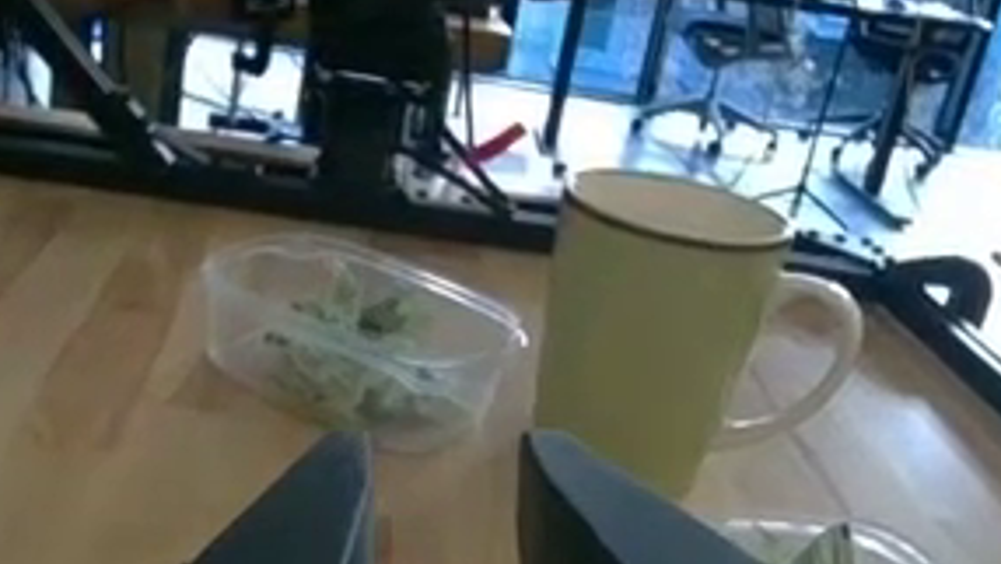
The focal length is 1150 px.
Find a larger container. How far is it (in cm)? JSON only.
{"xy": [355, 338], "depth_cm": 49.5}
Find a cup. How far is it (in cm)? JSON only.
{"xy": [666, 289], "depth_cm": 43.5}
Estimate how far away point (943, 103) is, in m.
4.288
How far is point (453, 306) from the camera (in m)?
0.544
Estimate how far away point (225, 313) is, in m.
0.519
